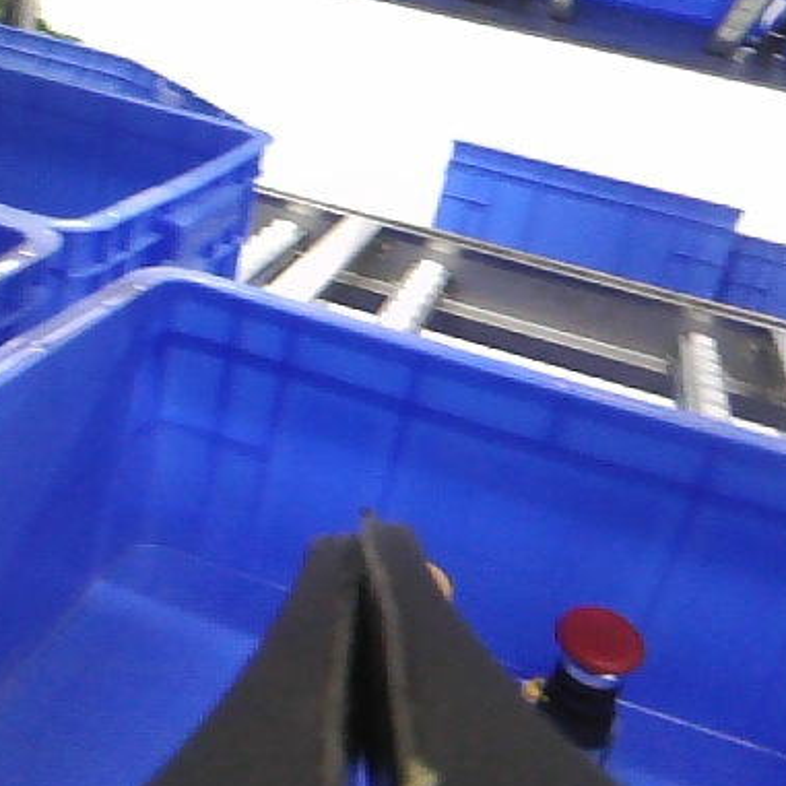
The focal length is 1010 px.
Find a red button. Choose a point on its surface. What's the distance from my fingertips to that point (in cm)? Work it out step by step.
Where the fingertips would meet: pixel (362, 605), depth ≈ 11.7 cm
Red button: pixel (599, 636), depth ≈ 42.2 cm
Ahead = object depth - fingertip depth = 42.2 - 11.7 = 30.5 cm
Right of the fingertips ≈ 10.0 cm
Down from the fingertips ≈ 9.5 cm
Total distance = √(ahead² + right² + down²) = √(30.5² + 10.0² + 9.5²) = 33.5 cm
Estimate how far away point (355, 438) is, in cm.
47.9
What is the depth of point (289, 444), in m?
0.490
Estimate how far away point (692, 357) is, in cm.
96.2
